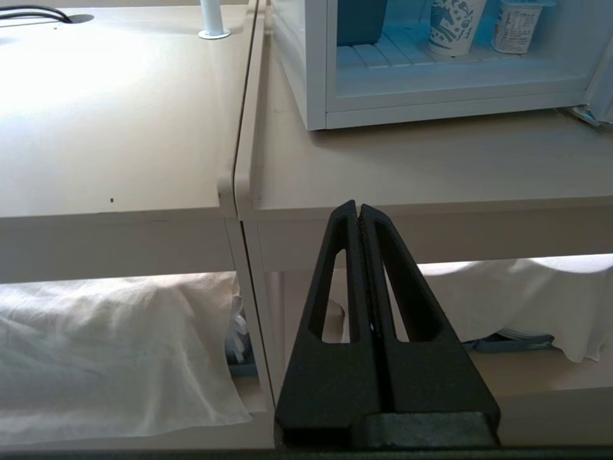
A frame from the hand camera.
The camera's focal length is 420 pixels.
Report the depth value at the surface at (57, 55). 68.4 centimetres
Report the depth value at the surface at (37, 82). 60.7 centimetres
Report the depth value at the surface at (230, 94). 56.4 centimetres
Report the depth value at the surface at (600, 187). 42.1 centimetres
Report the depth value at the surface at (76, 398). 73.9 centimetres
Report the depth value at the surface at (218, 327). 71.4 centimetres
